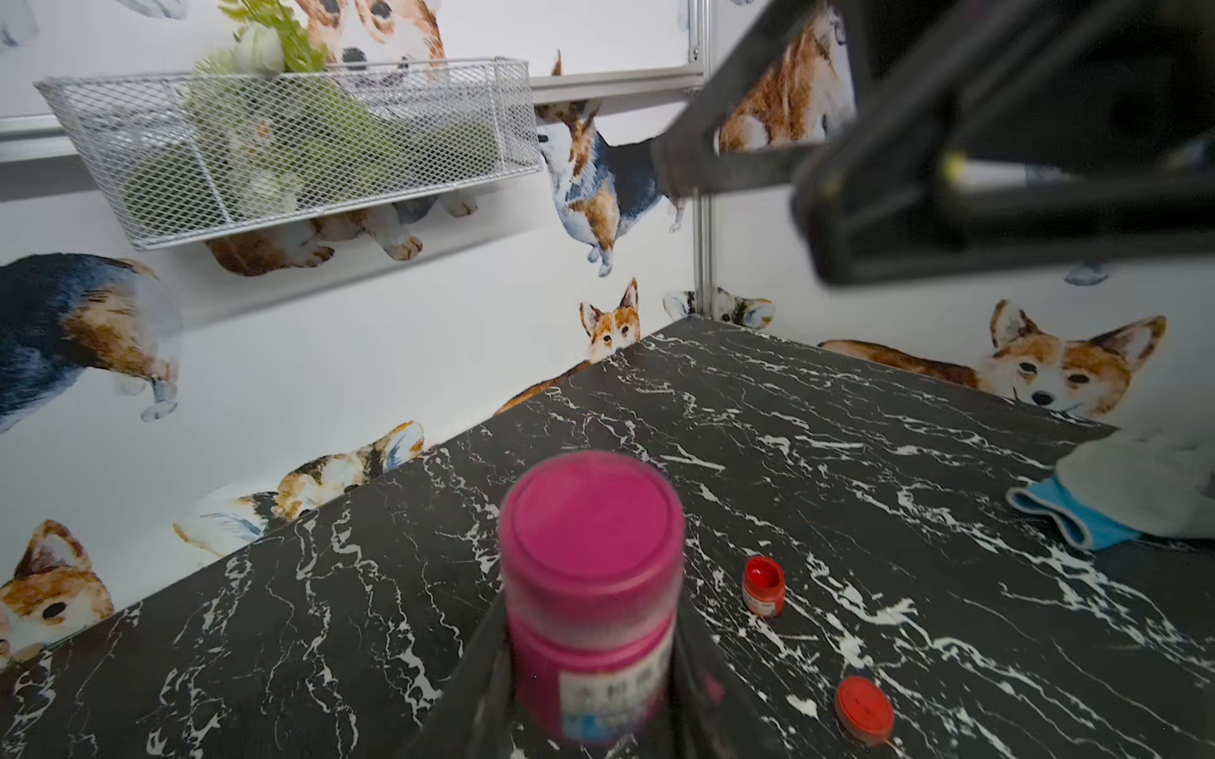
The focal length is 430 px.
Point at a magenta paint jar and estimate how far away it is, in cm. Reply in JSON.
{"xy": [592, 512], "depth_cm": 7.4}
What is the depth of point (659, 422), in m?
0.599
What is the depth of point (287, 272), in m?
0.503
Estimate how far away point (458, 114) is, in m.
0.463
